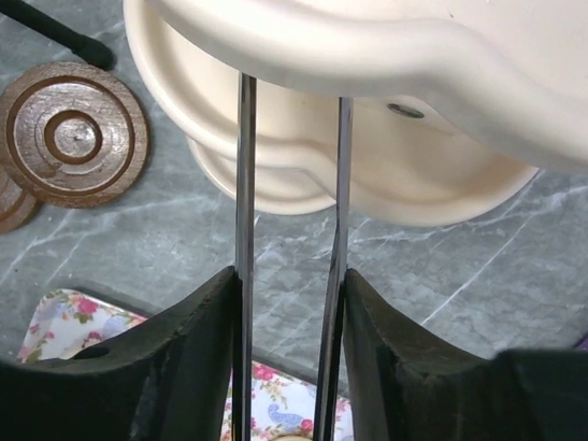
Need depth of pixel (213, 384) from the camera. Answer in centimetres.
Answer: 11.1
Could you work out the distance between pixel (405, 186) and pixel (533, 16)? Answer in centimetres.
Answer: 12.1
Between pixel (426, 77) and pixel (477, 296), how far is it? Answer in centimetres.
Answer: 33.4
